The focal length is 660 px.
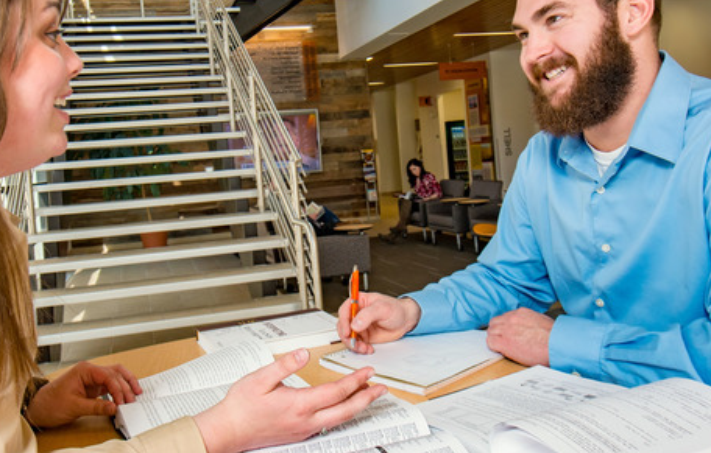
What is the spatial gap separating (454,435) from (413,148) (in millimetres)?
17400

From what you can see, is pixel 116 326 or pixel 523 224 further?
pixel 116 326

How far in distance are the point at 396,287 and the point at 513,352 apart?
510 centimetres

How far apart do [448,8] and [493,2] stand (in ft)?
3.12

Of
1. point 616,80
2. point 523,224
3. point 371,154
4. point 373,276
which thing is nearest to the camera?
point 616,80

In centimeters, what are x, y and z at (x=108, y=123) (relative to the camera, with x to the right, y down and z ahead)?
(-227, -95, 582)

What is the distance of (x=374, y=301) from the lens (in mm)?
1369

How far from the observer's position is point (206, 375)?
45.9 inches

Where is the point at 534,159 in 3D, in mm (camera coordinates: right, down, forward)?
(421, -164, 1591)

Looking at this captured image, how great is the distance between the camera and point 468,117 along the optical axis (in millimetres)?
13062

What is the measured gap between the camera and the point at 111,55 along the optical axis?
283 inches

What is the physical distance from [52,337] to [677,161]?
3.51 m

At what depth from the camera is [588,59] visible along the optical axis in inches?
55.1

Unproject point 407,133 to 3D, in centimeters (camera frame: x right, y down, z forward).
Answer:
(140, -261, 1809)

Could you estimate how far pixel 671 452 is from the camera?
2.42 feet

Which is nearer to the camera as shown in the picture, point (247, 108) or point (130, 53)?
point (247, 108)

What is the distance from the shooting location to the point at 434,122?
16.4m

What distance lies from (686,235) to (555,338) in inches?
12.4

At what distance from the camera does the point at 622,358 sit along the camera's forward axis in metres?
1.15

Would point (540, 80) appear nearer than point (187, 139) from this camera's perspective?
Yes

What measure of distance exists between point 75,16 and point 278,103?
3289mm

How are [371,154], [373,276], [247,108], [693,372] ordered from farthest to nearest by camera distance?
[371,154] > [373,276] > [247,108] > [693,372]

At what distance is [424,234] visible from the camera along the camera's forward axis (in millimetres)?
9629
